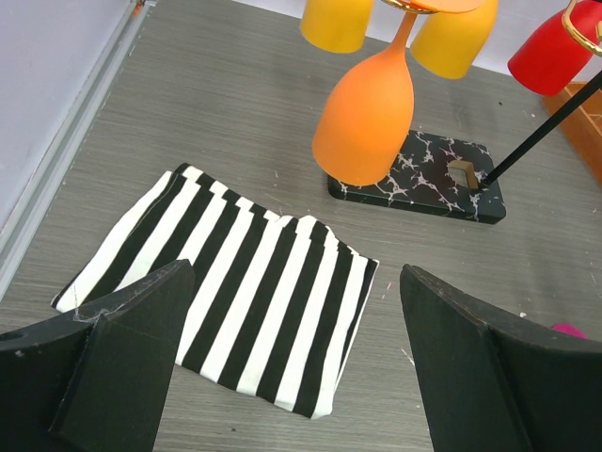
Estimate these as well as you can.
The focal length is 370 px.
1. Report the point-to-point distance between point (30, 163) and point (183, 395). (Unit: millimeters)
~323 millimeters.
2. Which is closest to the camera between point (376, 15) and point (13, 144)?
Point (13, 144).
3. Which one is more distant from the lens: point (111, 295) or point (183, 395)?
Point (183, 395).
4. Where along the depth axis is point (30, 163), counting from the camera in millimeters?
~428 millimeters.
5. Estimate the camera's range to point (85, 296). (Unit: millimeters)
~359 millimeters.
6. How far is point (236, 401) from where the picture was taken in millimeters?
~352 millimeters.
